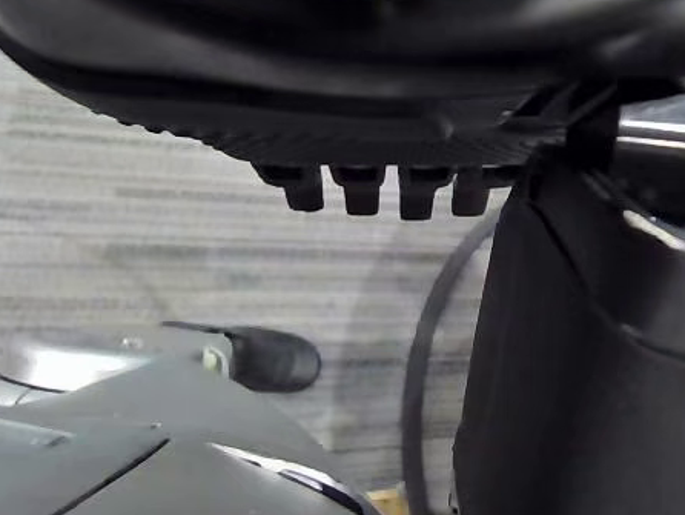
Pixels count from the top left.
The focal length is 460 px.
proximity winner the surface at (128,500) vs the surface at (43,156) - The surface at (128,500)
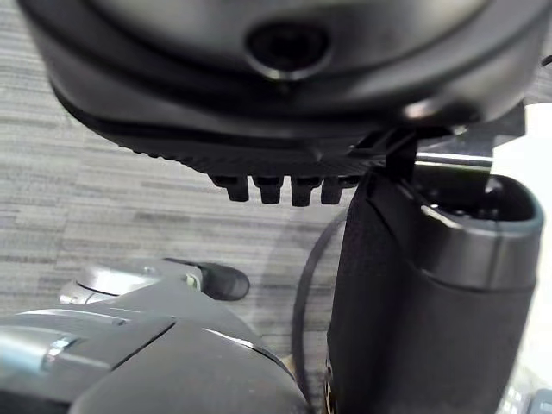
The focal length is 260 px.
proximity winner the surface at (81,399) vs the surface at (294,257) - The surface at (81,399)
